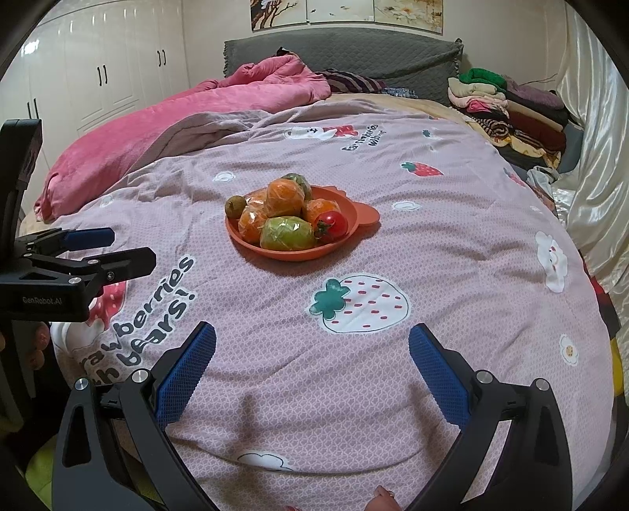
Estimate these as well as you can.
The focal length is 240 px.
Query: Is the tomato near (330,226) narrow enough to fit between fingers with a 6 cm opening?
Options: Yes | No
Result: Yes
Query: Hey, the place where the tomato near (330,226) is: how would the green fruit near (282,233) have to move to get there, in the camera's left/right, up/down and forward/back?
Options: left 4.0 cm, up 0.5 cm, back 0.6 cm | right 4.0 cm, up 0.5 cm, back 0.6 cm
Result: right 4.0 cm, up 0.5 cm, back 0.6 cm
